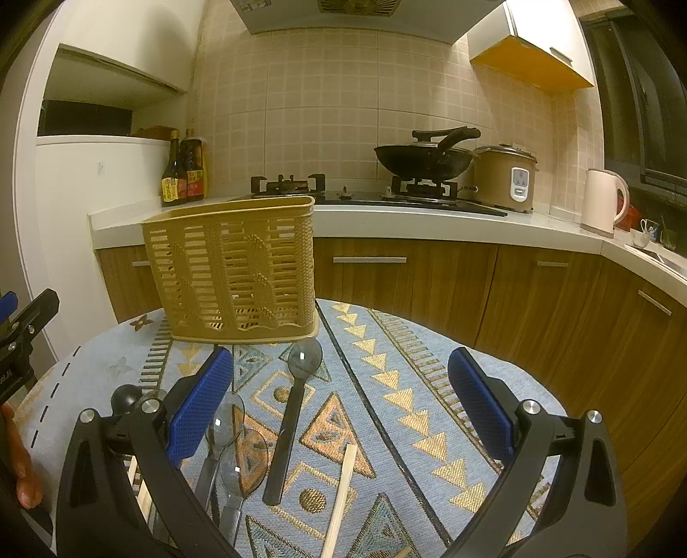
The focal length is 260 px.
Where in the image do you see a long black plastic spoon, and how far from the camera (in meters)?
(292, 412), 0.196 meters

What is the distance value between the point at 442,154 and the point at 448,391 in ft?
2.017

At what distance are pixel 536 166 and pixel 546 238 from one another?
32.52 inches

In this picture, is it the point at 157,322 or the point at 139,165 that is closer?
the point at 157,322

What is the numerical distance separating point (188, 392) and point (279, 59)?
47.46 inches

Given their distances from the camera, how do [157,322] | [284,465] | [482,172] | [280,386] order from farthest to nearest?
[482,172]
[157,322]
[280,386]
[284,465]

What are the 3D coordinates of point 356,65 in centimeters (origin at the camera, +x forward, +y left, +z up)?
(81.5, -5.6, 87.7)

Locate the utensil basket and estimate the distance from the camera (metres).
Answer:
(234, 271), 0.243 metres

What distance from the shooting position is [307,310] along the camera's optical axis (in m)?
0.278

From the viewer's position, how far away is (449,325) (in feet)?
1.969

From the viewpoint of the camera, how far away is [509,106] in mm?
871

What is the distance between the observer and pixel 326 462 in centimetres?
15.4

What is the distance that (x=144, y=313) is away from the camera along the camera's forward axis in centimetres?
54.8

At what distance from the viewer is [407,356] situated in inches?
10.32

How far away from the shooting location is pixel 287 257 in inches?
9.71

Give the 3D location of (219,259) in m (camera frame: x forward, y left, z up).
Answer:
(0.235, 0.118, 0.021)

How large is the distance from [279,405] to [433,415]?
13.0 centimetres

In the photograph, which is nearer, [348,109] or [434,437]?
[434,437]

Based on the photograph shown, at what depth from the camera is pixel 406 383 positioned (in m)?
0.227
